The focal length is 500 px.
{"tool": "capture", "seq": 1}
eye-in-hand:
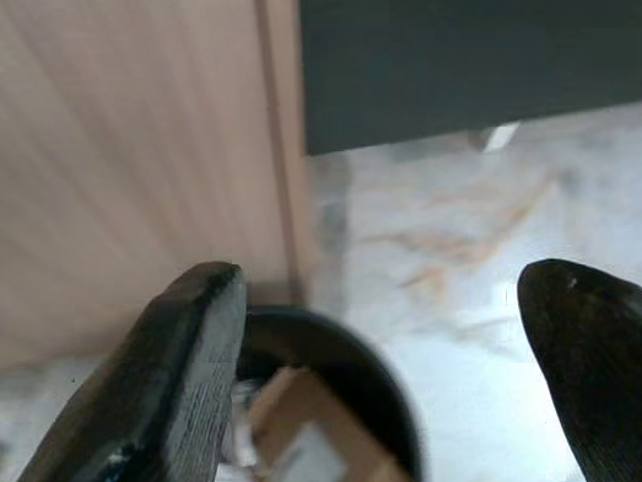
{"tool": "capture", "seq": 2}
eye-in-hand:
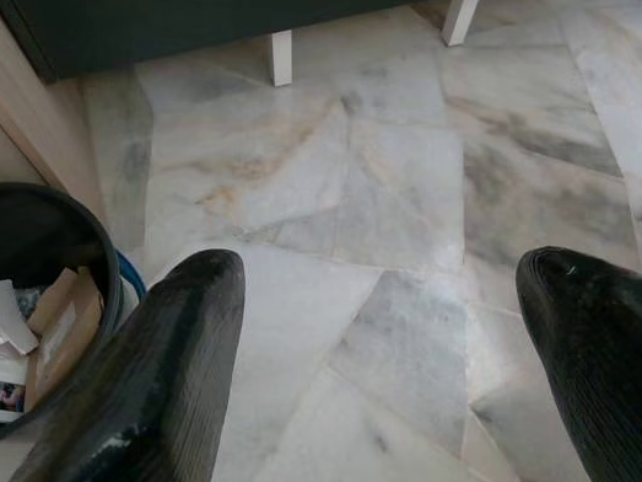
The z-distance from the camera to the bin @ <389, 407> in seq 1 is 48.1 cm.
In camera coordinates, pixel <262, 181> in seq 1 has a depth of 33.1 cm.
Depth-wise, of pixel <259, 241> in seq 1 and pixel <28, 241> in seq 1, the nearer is pixel <28, 241> in seq 1.
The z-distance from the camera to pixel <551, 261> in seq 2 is 9.0 cm.
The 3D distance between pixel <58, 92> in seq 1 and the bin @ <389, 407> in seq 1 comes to 39.3 cm.
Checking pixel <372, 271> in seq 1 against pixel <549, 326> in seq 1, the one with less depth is pixel <549, 326> in seq 1.
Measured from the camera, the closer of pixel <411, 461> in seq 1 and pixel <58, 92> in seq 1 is pixel <58, 92> in seq 1.
